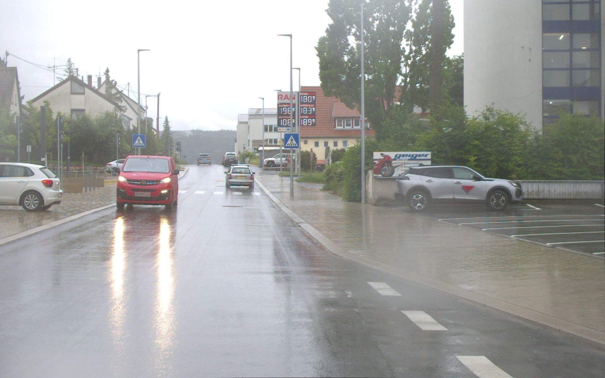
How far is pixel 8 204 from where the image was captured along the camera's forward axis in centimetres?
3319

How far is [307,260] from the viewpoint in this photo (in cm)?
5319

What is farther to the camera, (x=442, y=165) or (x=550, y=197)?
(x=550, y=197)

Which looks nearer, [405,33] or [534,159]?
[534,159]

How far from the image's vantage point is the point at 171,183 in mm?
36549

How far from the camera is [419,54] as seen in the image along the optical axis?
54.7 m

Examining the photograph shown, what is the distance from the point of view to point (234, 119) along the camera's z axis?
53009mm

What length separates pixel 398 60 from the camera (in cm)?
5383

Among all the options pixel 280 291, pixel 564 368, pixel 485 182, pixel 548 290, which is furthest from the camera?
pixel 280 291

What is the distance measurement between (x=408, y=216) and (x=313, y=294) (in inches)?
507

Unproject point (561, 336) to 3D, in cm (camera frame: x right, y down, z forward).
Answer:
(246, 142, 1020)

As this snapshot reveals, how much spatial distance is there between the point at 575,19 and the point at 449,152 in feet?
38.9

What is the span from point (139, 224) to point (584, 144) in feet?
55.7

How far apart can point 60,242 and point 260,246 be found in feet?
70.7

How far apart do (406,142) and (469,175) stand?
40.1 feet

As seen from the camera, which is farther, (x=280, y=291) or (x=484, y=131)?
(x=280, y=291)

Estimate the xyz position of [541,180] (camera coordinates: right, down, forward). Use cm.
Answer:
(907, -19, 4068)

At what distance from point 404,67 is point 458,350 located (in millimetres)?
47648

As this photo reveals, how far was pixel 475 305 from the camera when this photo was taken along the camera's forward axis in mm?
12704

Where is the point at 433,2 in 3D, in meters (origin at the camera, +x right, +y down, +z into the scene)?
(6.58, -9.05, 53.65)

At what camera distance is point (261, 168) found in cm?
5322

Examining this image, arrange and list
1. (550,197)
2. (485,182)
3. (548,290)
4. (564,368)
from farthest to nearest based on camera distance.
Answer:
(550,197)
(485,182)
(548,290)
(564,368)

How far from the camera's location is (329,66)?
2149 inches
